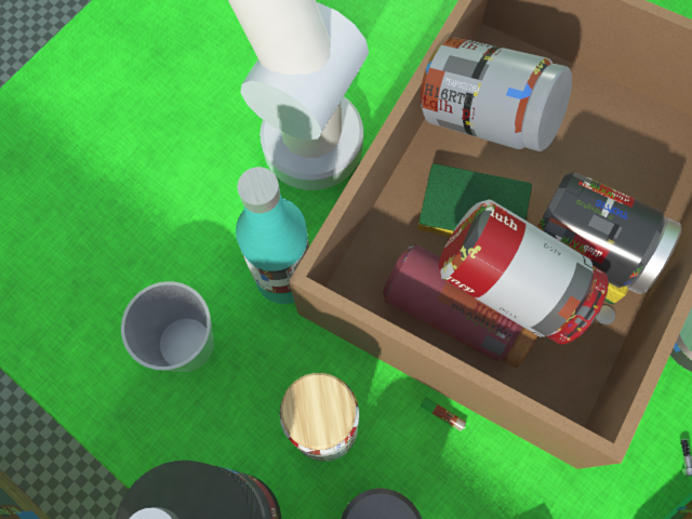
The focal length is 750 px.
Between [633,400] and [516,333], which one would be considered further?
[516,333]

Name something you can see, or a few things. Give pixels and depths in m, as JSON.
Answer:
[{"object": "bolt", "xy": [688, 460], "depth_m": 0.703}, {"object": "jar", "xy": [453, 308], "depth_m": 0.693}, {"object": "cup", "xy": [168, 328], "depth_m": 0.748}]

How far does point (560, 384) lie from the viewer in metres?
0.73

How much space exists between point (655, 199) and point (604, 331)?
15.2 centimetres

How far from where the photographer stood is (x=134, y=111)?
0.83m

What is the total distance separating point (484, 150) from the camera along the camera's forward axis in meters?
0.81

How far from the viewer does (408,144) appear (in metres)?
0.80

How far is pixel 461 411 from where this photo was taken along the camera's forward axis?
72.6 cm

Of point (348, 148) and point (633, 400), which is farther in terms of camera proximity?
point (348, 148)

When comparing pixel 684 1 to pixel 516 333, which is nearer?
pixel 516 333

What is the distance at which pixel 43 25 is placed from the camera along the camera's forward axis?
5.333 ft

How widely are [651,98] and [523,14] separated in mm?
164

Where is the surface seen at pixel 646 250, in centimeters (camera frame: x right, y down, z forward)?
(25.6, -0.8, 65.8)

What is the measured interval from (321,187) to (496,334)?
238mm

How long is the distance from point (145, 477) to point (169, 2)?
594 millimetres

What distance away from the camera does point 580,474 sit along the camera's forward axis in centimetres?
70.9

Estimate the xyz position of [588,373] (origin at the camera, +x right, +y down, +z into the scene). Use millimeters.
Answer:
(232, 109, 734)

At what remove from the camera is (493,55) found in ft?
2.21
